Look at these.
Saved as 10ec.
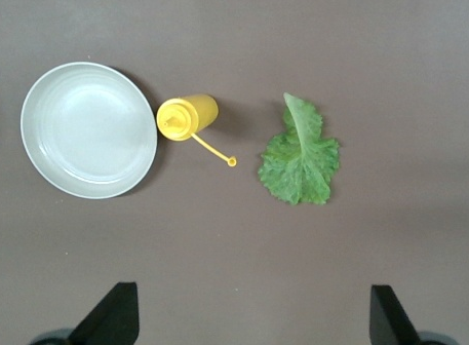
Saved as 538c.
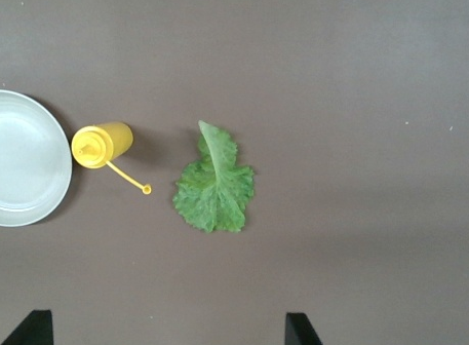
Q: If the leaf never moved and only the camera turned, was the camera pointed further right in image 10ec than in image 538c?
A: no
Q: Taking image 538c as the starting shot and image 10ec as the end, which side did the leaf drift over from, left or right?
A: left
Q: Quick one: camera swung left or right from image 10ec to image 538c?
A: right
